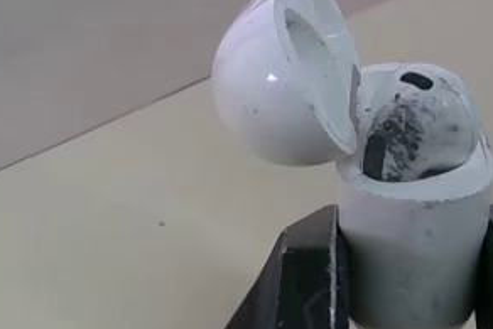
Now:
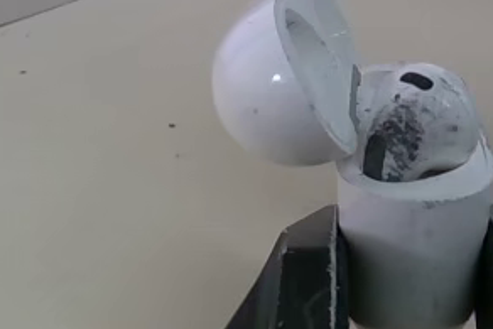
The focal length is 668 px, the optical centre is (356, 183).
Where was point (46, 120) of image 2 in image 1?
[263, 178]
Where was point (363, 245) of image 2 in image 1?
on the gripper
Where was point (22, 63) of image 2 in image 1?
hidden
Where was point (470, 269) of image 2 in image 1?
on the gripper
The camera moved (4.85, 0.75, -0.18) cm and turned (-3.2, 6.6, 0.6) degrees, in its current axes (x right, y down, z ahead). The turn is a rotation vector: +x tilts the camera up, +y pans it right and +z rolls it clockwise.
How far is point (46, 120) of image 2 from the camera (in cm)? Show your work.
Match in image 1: (263, 178)
Lens distortion: small
Without the rotation = (263, 178) rotated by (3.2, -6.6, -0.6) degrees = (182, 141)
Disparity in x = 182 - 46 = 136 px
Pixels from centre = 182 - 356 = -174 px
Depth = (focal length * move right - pixels from centre * move ahead) / disparity = (668 * 4.85 - (-174) * (-0.18)) / 136 = (3239.8 - 31.32) / 136 = 3208.48 / 136 = 23.6 cm
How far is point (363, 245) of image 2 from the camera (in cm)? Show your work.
Match in image 1: it moves with the camera, so can't triangulate
Depth ≈ 8.0 cm
